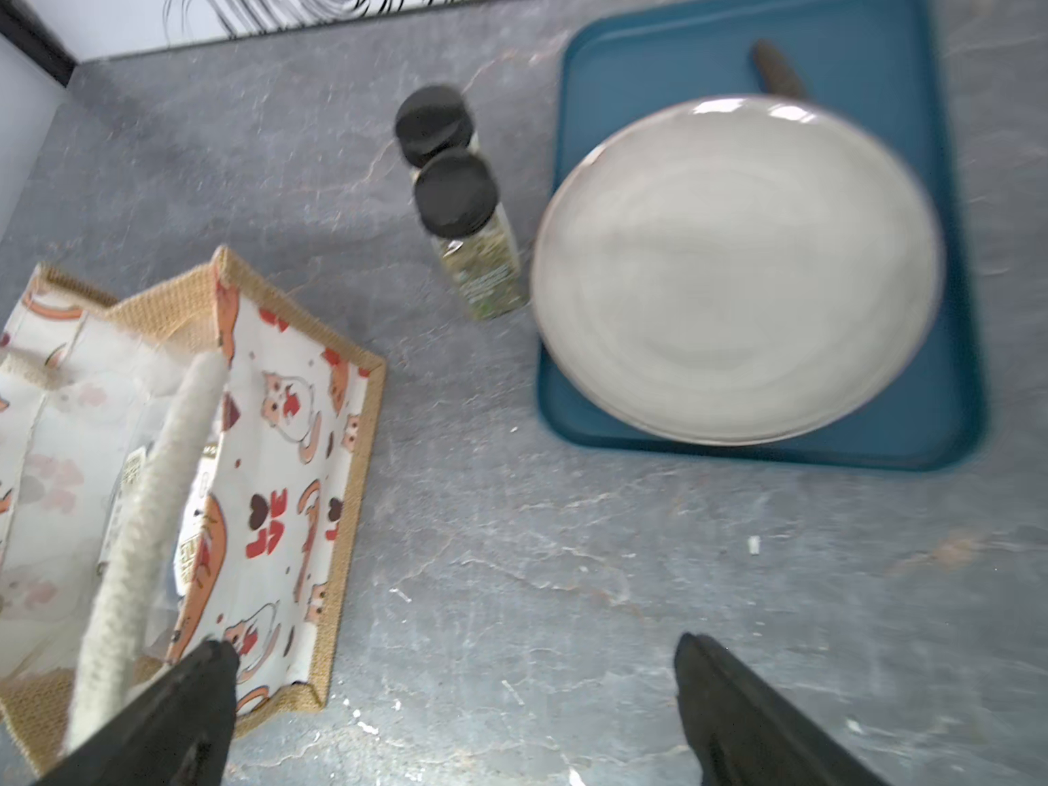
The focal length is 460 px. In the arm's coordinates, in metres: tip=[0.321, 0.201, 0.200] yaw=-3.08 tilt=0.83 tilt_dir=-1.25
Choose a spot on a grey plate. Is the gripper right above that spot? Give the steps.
Grey plate: pixel (736, 270)
Going straight down, the gripper lands at: (543, 602)
Offset right in the image ~ 0.124 m
Offset up in the image ~ 0.175 m
Image right, in the arm's axes = (cos(yaw), sin(yaw)) = (cos(-3.08), sin(-3.08)) = (-0.998, -0.062)
Image up, in the arm's axes = (-sin(yaw), cos(yaw)) = (0.062, -0.998)
Move = offset right * image right + offset up * image up = 0.124 * (-0.998, -0.062) + 0.175 * (0.062, -0.998) = (-0.113, -0.182) m
Target = tip + move = (0.321, 0.201) + (-0.113, -0.182) = (0.208, 0.019) m
Distance to move = sqrt((-0.113)**2 + (-0.182)**2) = 0.214 m
Lined up (within 0.02 m)? 0.214 >= 0.02, so no
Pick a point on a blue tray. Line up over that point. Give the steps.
Blue tray: pixel (955, 277)
Going straight down, the gripper lands at: (543, 602)
Offset right in the image ~ 0.226 m
Offset up in the image ~ 0.155 m
Image right, in the arm's axes = (cos(yaw), sin(yaw)) = (cos(-3.08), sin(-3.08)) = (-0.998, -0.062)
Image up, in the arm's axes = (-sin(yaw), cos(yaw)) = (0.062, -0.998)
Move = offset right * image right + offset up * image up = 0.226 * (-0.998, -0.062) + 0.155 * (0.062, -0.998) = (-0.216, -0.169) m
Target = tip + move = (0.321, 0.201) + (-0.216, -0.169) = (0.105, 0.032) m
Distance to move = sqrt((-0.216)**2 + (-0.169)**2) = 0.274 m
Lined up to begin with (within 0.02 m)? 0.274 >= 0.02, so no
